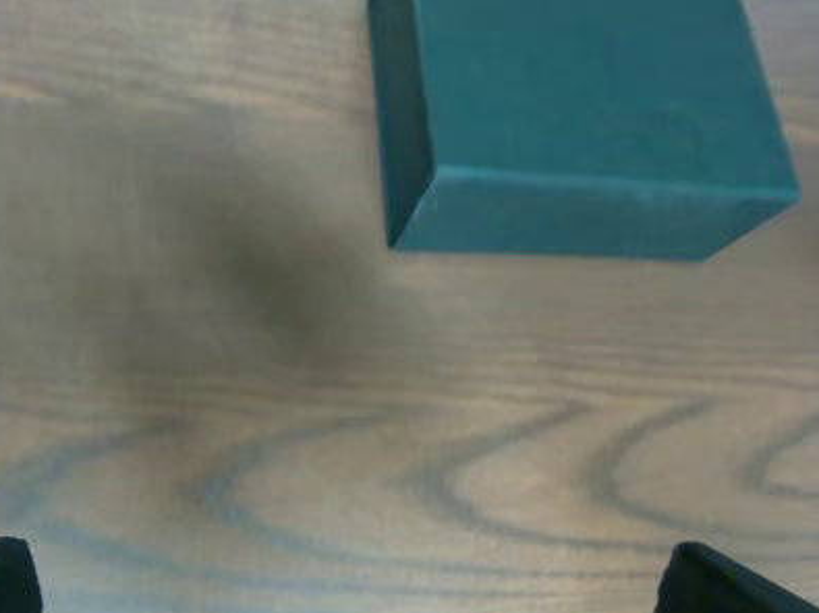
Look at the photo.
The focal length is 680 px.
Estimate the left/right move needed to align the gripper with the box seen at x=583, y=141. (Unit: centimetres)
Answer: 11.6 centimetres right
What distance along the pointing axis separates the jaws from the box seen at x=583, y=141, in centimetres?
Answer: 26.3 centimetres
